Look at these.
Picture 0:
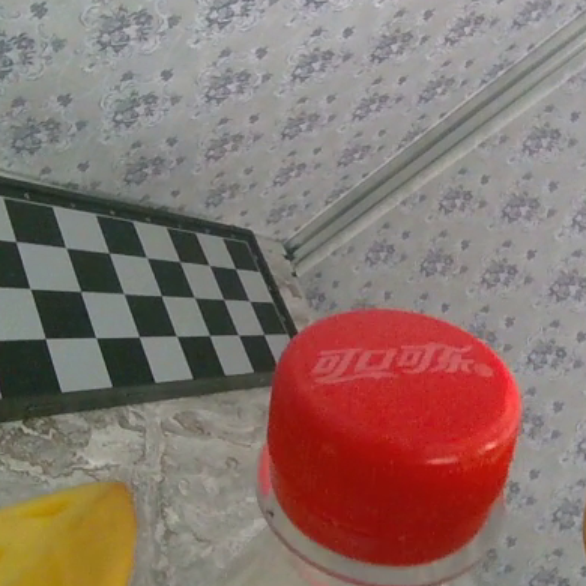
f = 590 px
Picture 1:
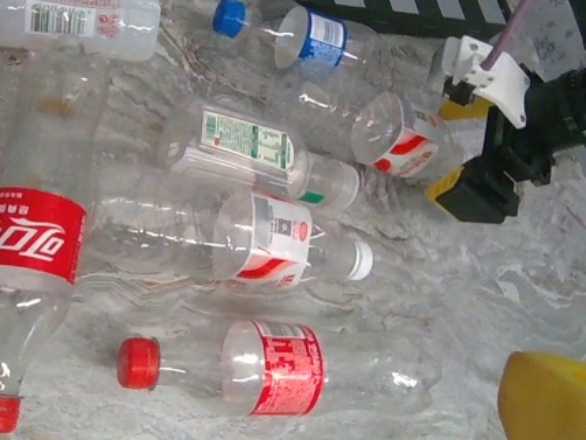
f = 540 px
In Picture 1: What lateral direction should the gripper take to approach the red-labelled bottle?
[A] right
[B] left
[B] left
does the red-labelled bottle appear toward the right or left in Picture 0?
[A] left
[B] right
[B] right
